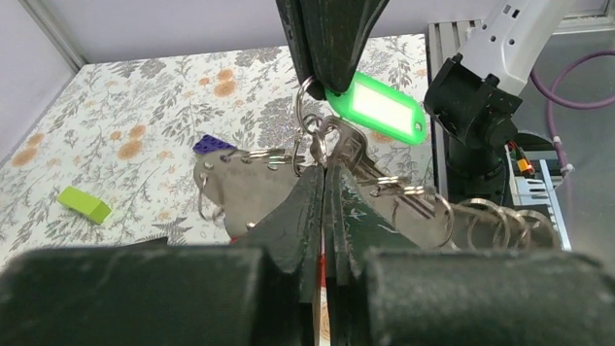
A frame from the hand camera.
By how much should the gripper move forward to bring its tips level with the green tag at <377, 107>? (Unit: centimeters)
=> 2.7
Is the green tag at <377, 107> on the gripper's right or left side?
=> right
